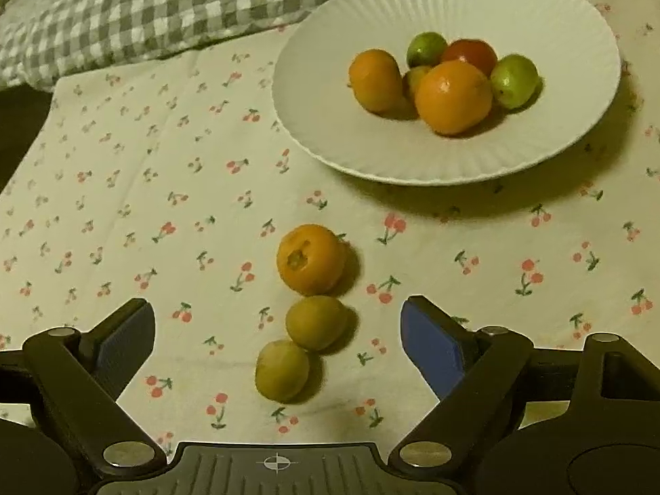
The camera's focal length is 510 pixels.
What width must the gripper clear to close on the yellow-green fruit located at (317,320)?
Looks like 27 millimeters.
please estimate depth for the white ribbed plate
It's about 299 millimeters away.
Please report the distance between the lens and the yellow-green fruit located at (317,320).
Maybe 220 millimeters.
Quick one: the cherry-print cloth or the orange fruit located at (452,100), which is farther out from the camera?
It would be the cherry-print cloth.
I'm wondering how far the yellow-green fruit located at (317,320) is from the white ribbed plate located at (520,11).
The distance is about 243 millimeters.
